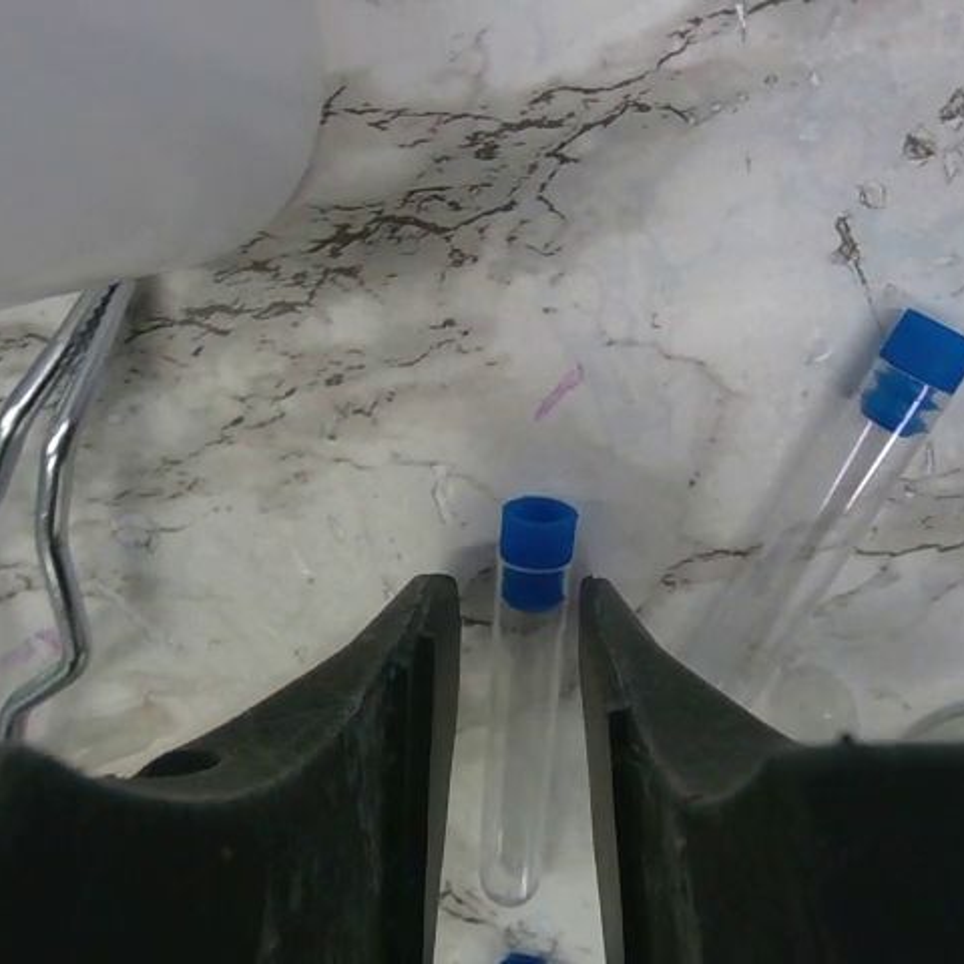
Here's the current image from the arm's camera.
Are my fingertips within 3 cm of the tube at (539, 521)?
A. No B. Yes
B
